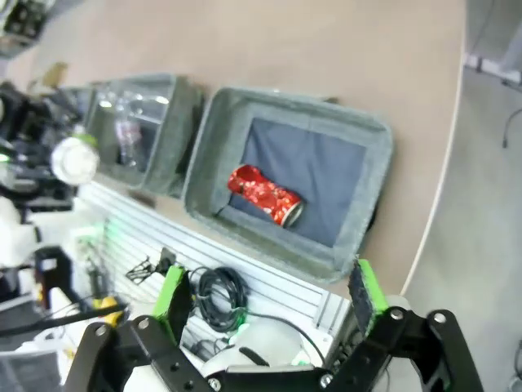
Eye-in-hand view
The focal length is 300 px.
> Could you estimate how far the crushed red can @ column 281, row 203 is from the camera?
approx. 0.430 m
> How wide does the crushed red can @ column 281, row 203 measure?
approx. 0.042 m
